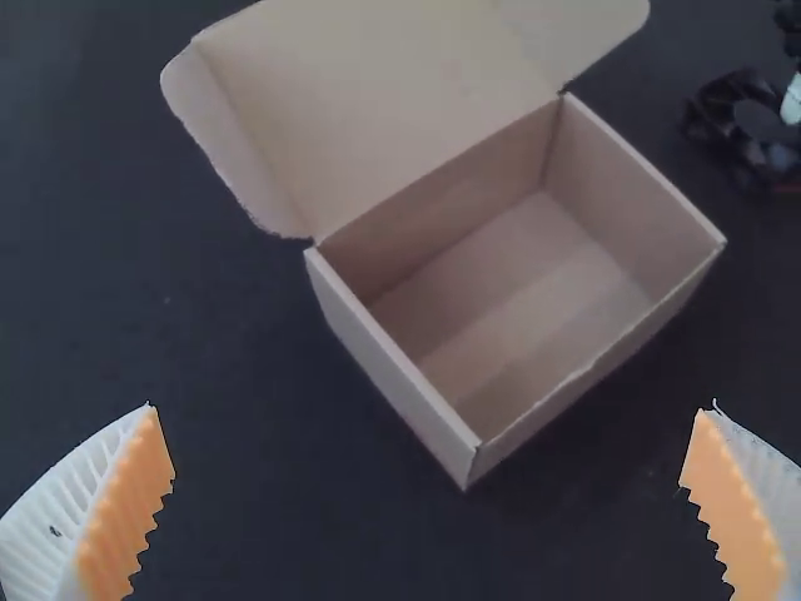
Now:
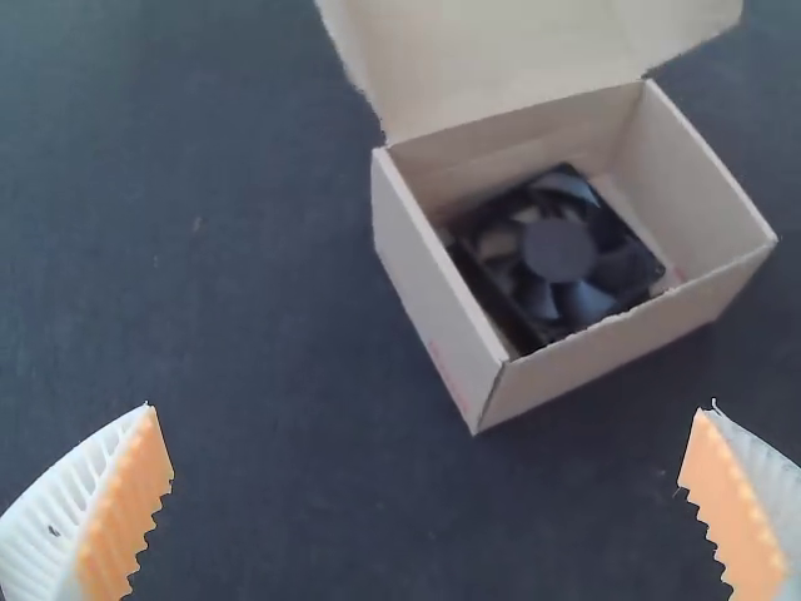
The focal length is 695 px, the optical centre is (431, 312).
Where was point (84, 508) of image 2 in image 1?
on the gripper
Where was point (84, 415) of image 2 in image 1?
hidden
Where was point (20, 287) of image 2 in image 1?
[13, 390]
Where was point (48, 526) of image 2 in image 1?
on the gripper
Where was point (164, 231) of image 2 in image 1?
[137, 313]
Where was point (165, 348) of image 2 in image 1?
hidden
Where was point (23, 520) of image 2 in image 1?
on the gripper
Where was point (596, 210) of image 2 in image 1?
moved
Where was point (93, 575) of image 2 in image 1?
on the gripper
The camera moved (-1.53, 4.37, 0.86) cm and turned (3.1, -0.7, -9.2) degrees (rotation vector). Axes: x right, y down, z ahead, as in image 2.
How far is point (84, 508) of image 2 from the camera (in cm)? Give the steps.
Match in image 1: it moves with the camera, so can't triangulate
Estimated depth ≈ 9.3 cm
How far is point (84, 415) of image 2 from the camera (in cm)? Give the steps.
Match in image 1: hidden, so can't triangulate
Estimated depth ≈ 33.7 cm
